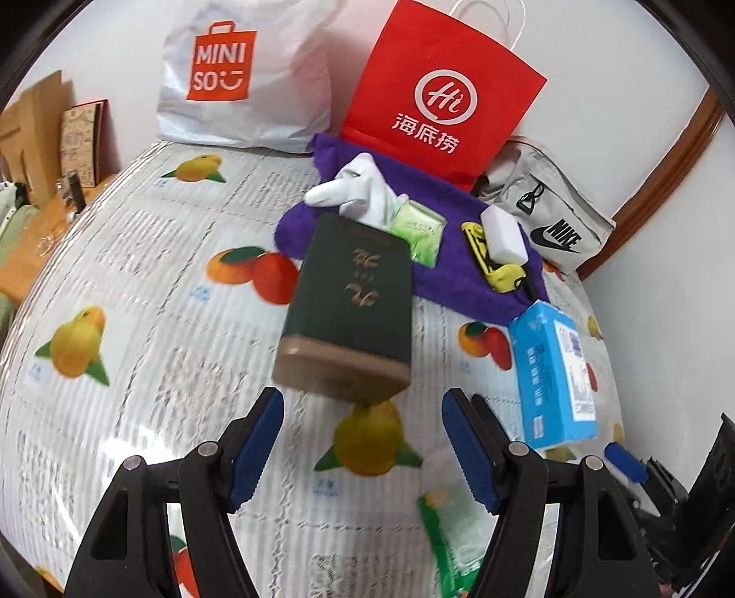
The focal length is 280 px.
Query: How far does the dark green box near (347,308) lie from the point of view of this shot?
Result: Approx. 165 millimetres.
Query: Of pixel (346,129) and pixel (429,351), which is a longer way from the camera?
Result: Pixel (346,129).
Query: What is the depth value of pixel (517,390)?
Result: Approx. 273 millimetres.
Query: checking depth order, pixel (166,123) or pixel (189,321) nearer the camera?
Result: Pixel (189,321).
